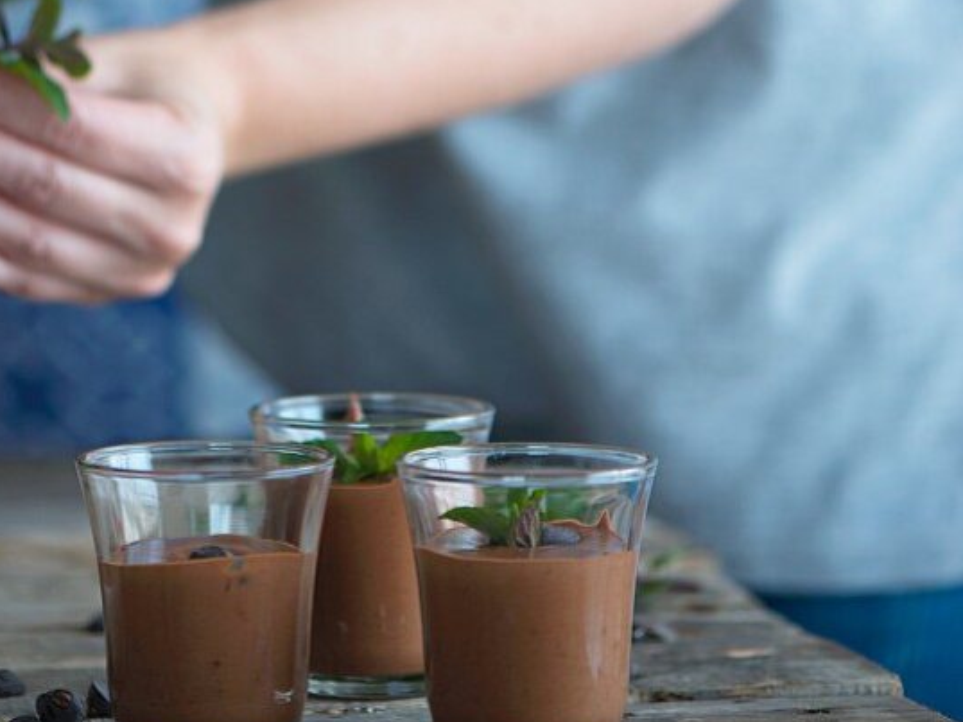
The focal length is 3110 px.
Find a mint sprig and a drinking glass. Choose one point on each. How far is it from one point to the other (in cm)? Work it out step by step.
Mint sprig: pixel (375, 452), depth: about 87.4 cm
Drinking glass: pixel (528, 597), depth: about 78.8 cm
Difference in the image plane: about 4.4 cm
Depth difference = 87.4 - 78.8 = 8.6 cm
Straight-line distance = sqrt(difference in the image plane^2 + depth difference^2) = sqrt(4.4^2 + 8.6^2) = 9.7 cm
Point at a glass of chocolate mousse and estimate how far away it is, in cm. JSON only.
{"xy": [207, 592], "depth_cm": 79.6}
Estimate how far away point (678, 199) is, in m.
1.253
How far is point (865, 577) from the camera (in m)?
1.233
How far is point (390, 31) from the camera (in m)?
1.073
